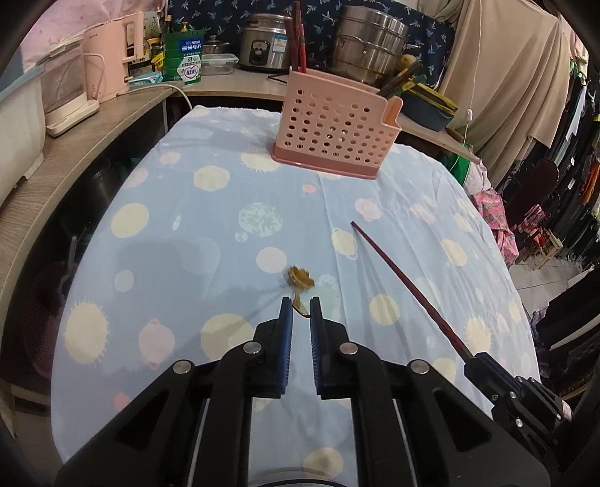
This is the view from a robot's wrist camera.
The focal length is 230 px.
- Which is nearer in depth, the surface at (139, 316) or the surface at (343, 264)?
- the surface at (139, 316)
- Tell me which of the surface at (300, 192) and the surface at (146, 314) is more distant from the lens.
- the surface at (300, 192)
- What's the camera depth reading for the surface at (130, 220)?
- approx. 0.213 metres
- how far away is the surface at (146, 314) from the surface at (343, 264)
- approx. 0.204 metres
- How far apart, point to point, are the surface at (130, 220) and the surface at (300, 192)?
- approx. 0.220 metres
- Distance of the surface at (147, 201) from the lens?
- approx. 0.234 metres
- The surface at (399, 78) from the surface at (139, 316), distance?
- approx. 0.405 metres
